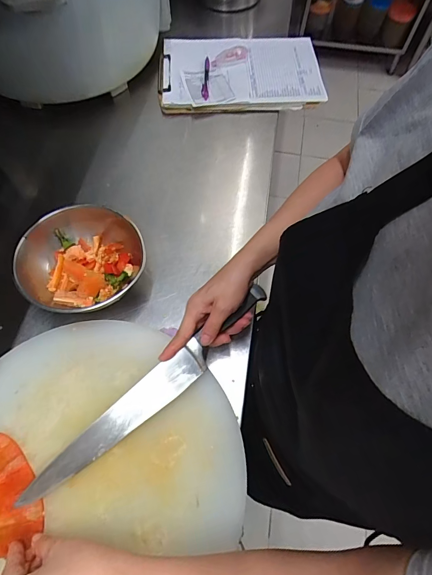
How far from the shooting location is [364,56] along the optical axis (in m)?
1.958

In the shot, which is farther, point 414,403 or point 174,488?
point 174,488

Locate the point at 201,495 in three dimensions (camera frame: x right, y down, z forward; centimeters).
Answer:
(-1.6, 23.4, 38.8)

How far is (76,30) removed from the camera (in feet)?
1.774

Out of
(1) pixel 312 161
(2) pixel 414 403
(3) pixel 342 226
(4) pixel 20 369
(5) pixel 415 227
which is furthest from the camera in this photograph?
(1) pixel 312 161

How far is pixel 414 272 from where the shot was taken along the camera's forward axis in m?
0.209

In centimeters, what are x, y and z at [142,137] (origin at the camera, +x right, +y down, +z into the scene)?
(-14.3, -29.3, 67.0)

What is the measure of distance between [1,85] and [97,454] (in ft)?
2.383

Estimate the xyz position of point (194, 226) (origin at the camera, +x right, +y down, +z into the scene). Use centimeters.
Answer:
(-3.7, -10.3, 58.3)

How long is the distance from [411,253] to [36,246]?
1.602ft

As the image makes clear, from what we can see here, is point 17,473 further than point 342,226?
Yes

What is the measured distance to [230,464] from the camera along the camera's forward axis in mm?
401

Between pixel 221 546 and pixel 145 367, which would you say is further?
pixel 145 367

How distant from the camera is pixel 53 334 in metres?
0.468

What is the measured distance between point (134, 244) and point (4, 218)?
29.9 cm

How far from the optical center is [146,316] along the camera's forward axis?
19.81 inches

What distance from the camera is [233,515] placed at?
377mm

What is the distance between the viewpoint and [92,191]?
23.37 inches

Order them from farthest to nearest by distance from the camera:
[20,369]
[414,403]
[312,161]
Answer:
[312,161], [20,369], [414,403]

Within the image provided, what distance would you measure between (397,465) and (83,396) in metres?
0.364

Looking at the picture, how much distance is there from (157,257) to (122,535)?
364 millimetres

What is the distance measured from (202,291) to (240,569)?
26.8cm

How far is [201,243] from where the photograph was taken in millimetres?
572
